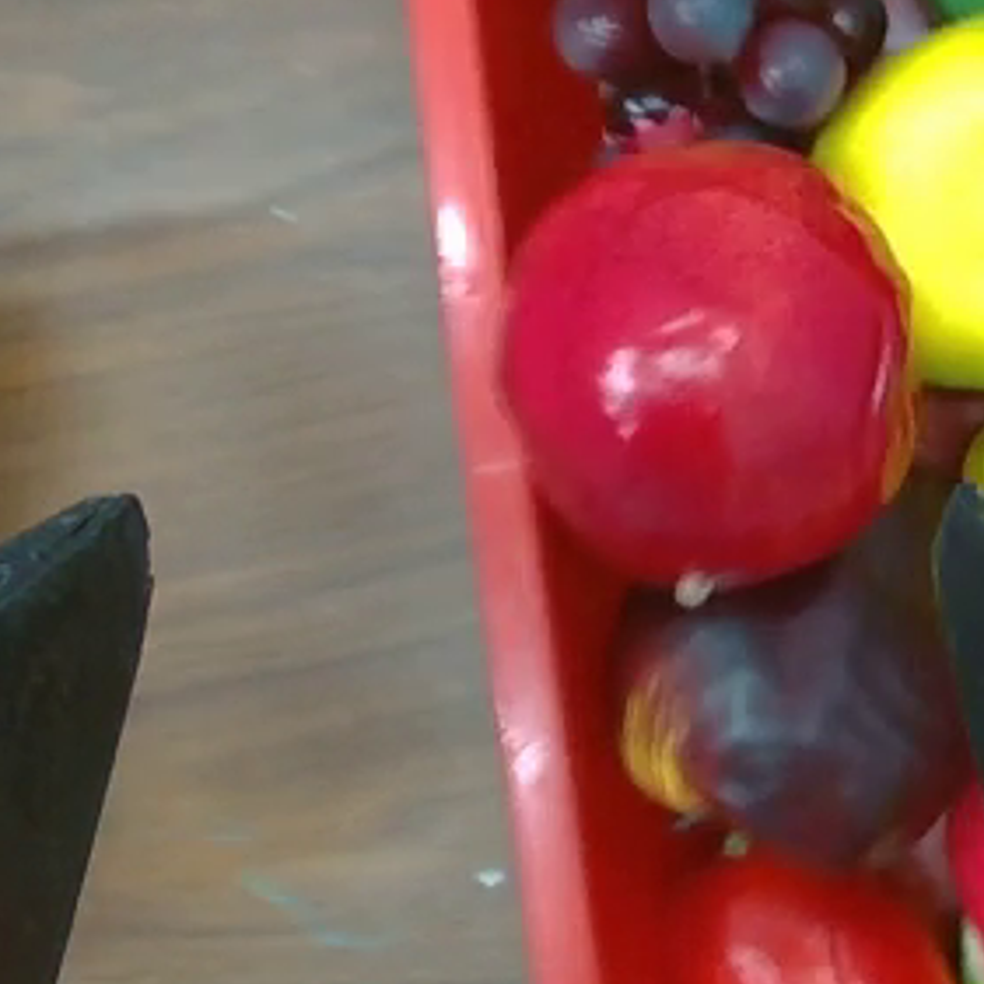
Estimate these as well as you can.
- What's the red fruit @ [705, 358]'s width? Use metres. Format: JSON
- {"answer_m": 0.066}
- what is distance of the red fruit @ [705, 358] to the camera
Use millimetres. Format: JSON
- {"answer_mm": 210}
